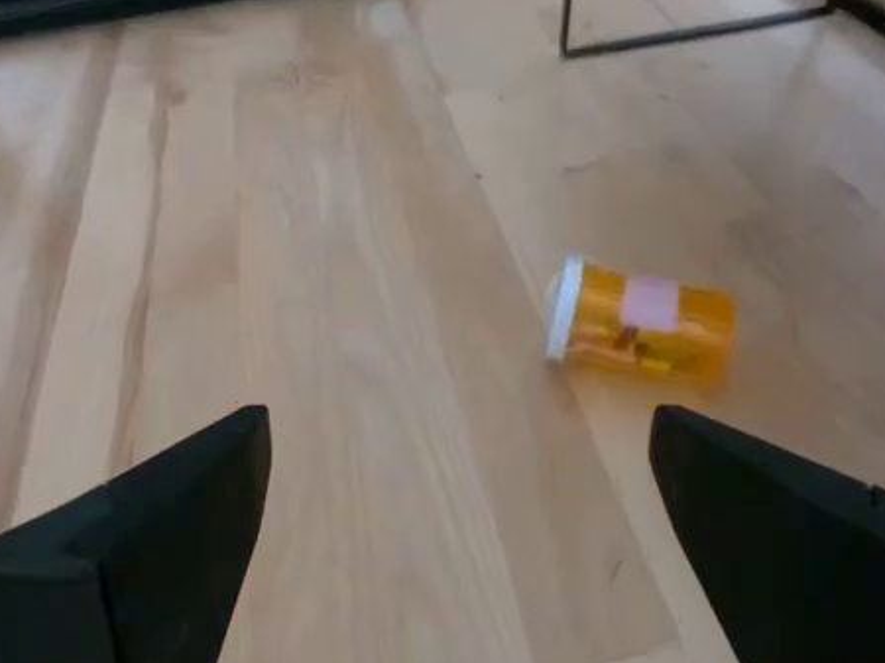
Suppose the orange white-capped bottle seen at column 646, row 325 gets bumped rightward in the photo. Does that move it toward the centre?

no

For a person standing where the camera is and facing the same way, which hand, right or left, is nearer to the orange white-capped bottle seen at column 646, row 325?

right

